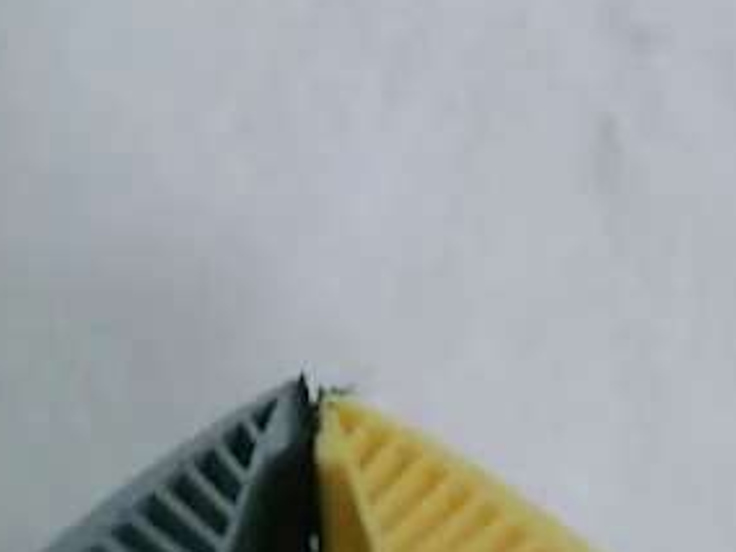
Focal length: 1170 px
Q1. Note to self: check how much farther pixel (729, 156) is from the camera than pixel (369, 447). Answer in a sentence.
A1. The depth of pixel (729, 156) exceeds that of pixel (369, 447) by 75 mm.

Q2. Tell me the distance between pixel (454, 29) and pixel (366, 273). Answer in a sentence.
A2. The 3D distance between pixel (454, 29) and pixel (366, 273) comes to 48 mm.

Q3. Where along the depth axis is pixel (454, 29), counting from the camera? Answer in a sentence.
A3. The depth at pixel (454, 29) is 209 mm.

Q4. What distance separates pixel (488, 421) from the camera? Answer in a sentence.
A4. Measured from the camera, pixel (488, 421) is 191 mm away.

